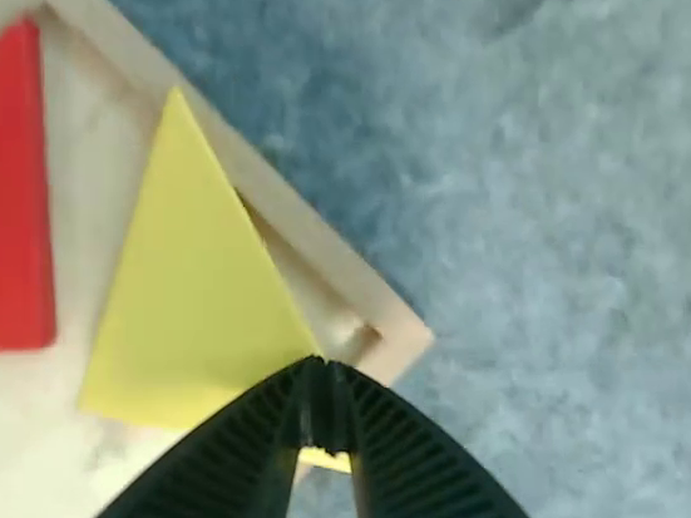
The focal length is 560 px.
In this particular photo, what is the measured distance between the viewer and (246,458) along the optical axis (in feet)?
0.303

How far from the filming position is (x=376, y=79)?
13.5cm

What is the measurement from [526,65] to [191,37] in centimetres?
8.0

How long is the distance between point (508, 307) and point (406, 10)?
0.252 feet

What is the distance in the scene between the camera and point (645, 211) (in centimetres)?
14.6

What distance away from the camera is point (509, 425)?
5.75 inches

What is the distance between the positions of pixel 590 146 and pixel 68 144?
0.124 metres

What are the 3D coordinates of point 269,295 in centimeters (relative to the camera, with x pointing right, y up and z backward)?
(-1.6, -0.8, -11.8)

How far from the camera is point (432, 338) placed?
0.437 ft

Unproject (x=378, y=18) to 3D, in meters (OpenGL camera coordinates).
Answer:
(0.008, 0.057, -0.134)

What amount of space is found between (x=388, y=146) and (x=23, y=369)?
9.8 cm

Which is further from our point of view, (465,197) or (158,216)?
(465,197)

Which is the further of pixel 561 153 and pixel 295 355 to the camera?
pixel 561 153

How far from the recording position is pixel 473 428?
14.5 cm

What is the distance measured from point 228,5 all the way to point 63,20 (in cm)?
3.5

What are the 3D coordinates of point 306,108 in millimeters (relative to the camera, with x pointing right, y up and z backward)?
(-9, 35, -134)

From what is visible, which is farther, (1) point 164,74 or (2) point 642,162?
(2) point 642,162

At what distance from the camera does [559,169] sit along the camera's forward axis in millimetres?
143

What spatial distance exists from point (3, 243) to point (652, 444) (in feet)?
0.544

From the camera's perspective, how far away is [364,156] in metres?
0.136

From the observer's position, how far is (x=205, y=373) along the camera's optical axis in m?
0.122
